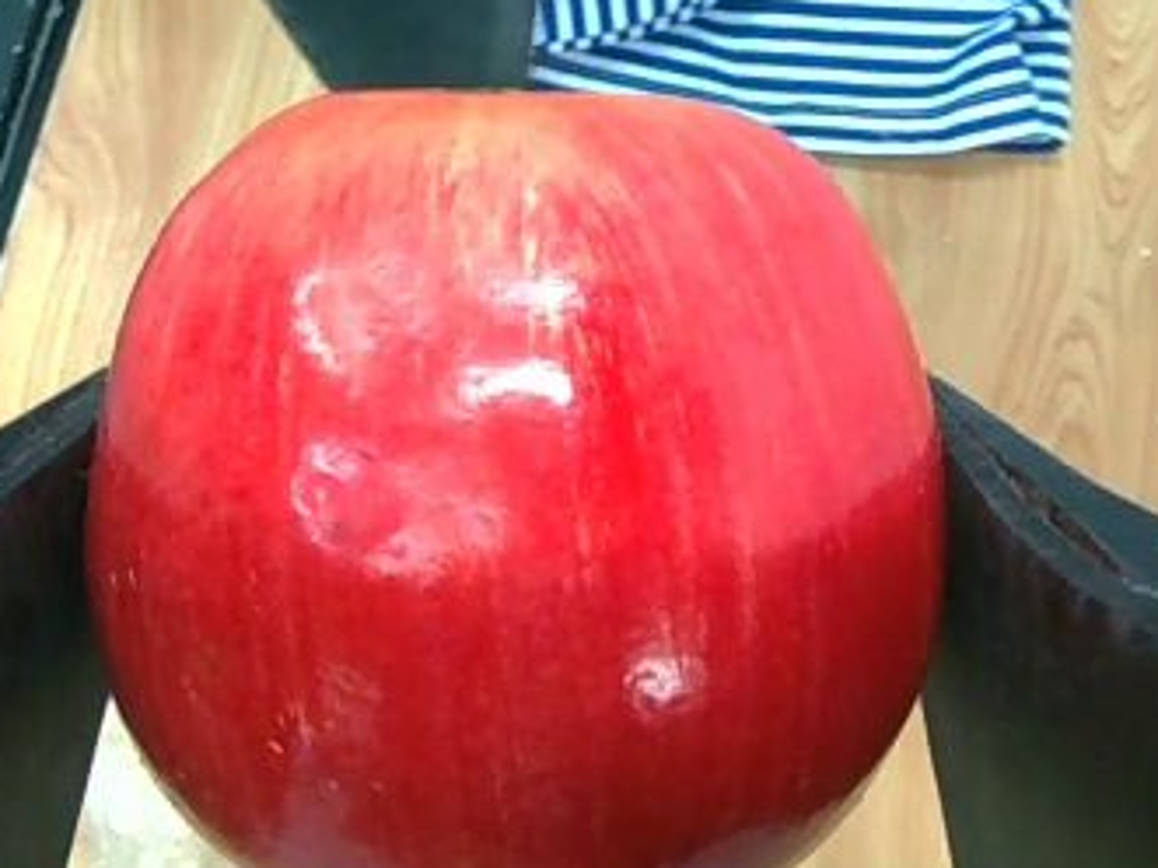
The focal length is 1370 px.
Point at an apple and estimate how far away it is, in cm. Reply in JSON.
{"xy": [519, 523], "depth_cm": 9.4}
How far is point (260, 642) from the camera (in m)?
0.10
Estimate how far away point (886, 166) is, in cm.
50.0
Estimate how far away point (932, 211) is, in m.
0.50
